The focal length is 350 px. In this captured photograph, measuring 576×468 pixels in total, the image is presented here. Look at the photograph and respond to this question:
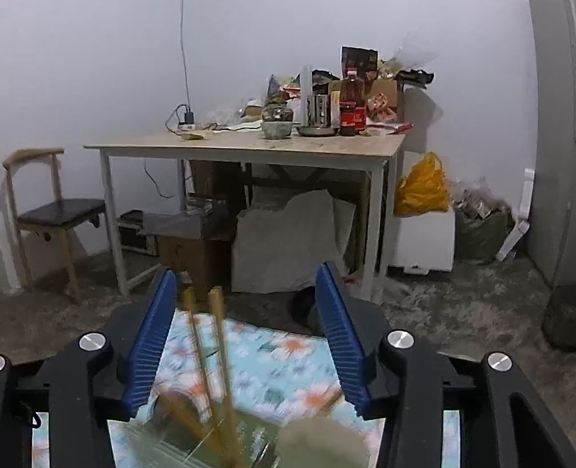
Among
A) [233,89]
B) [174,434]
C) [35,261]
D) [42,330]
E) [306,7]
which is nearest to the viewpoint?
[174,434]

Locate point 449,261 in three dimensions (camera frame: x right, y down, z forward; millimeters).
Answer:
(820, 158, 1664)

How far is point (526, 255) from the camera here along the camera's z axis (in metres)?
1.829

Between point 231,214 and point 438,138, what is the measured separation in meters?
1.328

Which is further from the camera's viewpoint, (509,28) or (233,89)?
(233,89)

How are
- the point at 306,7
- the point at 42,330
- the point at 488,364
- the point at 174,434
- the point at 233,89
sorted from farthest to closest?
the point at 233,89 > the point at 306,7 > the point at 42,330 > the point at 174,434 > the point at 488,364

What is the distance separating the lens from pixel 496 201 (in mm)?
1807

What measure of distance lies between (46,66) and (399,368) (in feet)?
6.699

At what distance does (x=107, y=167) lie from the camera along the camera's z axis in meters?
1.338

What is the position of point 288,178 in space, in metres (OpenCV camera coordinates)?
(0.001, -0.324, 2.049)

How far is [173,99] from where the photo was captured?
2411 mm

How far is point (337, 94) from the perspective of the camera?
1.373 m

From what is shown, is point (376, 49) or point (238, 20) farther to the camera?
point (238, 20)

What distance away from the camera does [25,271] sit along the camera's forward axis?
4.628ft

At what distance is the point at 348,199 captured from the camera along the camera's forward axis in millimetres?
1685

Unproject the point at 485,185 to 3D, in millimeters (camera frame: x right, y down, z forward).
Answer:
(1163, -243, 1817)

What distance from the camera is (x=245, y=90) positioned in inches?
91.26

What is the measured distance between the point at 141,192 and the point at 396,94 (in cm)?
171.7

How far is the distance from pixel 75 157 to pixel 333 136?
1425 millimetres

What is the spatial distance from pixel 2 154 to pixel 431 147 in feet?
7.853

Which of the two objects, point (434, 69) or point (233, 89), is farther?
point (233, 89)

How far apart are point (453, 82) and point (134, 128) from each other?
6.787ft

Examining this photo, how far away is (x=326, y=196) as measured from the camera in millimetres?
1636
